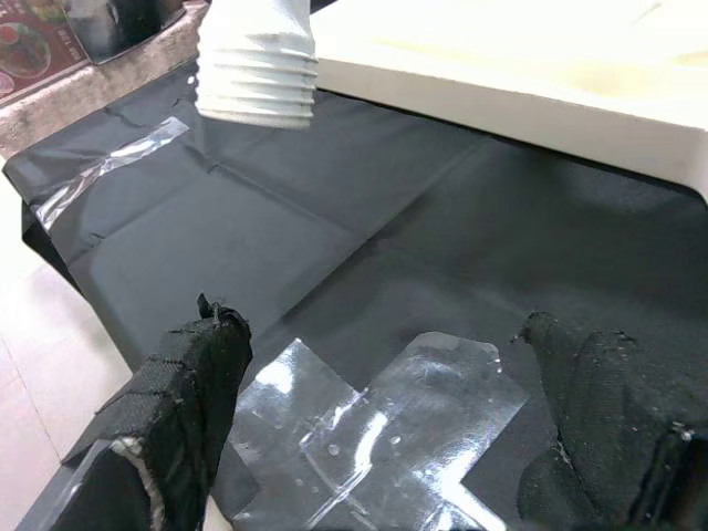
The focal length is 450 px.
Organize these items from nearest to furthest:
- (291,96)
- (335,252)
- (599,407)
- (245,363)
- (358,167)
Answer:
(599,407) < (245,363) < (291,96) < (335,252) < (358,167)

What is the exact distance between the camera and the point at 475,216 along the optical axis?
25.6cm

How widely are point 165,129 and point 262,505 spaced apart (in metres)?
0.421

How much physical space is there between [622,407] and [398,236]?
19.7 cm

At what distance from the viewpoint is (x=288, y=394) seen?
207mm

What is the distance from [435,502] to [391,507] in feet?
0.052

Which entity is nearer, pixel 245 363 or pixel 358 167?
pixel 245 363

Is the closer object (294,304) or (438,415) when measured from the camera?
(438,415)

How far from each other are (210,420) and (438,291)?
16.0 cm

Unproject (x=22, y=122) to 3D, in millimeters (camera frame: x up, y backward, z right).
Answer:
(256, -796, -599)

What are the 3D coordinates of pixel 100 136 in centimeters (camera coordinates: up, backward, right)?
(15.3, -52.7, -30.6)

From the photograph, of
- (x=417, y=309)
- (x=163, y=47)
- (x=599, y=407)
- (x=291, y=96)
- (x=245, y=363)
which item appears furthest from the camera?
(x=163, y=47)

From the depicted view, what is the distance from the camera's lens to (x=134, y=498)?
2.45 inches

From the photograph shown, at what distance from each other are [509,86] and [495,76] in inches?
0.80

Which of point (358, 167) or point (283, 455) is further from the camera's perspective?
point (358, 167)

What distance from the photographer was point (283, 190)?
328 millimetres

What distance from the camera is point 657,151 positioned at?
0.237 meters

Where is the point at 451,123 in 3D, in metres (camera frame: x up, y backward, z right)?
(0.109, -0.344, 0.072)

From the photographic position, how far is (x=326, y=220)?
0.291 m

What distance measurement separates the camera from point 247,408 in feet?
0.679

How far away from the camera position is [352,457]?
17.7 cm

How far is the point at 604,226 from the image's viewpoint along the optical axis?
8.89 inches

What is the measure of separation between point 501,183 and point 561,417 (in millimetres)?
204
